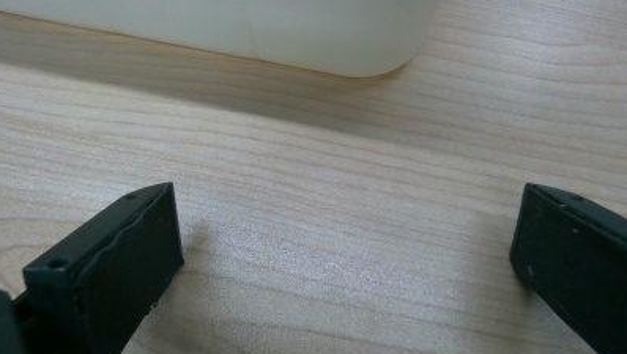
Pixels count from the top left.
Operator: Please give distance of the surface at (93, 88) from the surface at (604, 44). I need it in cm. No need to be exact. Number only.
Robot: 19
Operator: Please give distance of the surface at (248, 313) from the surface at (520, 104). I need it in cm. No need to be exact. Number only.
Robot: 11
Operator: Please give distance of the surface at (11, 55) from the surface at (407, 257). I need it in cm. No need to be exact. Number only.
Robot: 16
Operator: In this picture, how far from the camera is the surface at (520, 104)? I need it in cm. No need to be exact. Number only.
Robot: 12
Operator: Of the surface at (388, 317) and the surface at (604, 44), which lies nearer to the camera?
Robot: surface at (388, 317)
